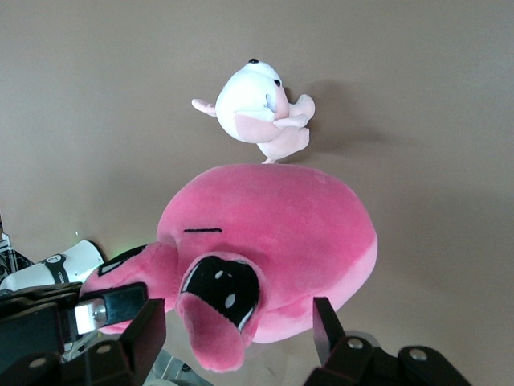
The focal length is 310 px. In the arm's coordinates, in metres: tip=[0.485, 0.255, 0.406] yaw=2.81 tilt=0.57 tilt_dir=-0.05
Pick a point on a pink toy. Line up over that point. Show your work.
Pink toy: pixel (258, 239)
Going straight down, the gripper lands at: (238, 307)
Gap right in the picture: about -0.007 m, after correcting for the viewing angle (in raw pixels, the point is right of the landing spot)
Gap up in the picture: about 0.025 m
Picture right, in the arm's axes = (cos(yaw), sin(yaw)) = (cos(2.81), sin(2.81)) = (-0.946, 0.326)
Picture up, in the arm's axes = (-sin(yaw), cos(yaw)) = (-0.326, -0.946)
Move = gap right * picture right + gap up * picture up = -0.007 * (-0.946, 0.326) + 0.025 * (-0.326, -0.946) = (-0.002, -0.026) m
New position = tip + move = (0.485, 0.255) + (-0.002, -0.026) = (0.483, 0.229) m
Length of the move = sqrt((-0.002)^2 + (-0.026)^2) = 0.026 m
Lined up before the move (within 0.02 m)? 0.026 >= 0.02, so no
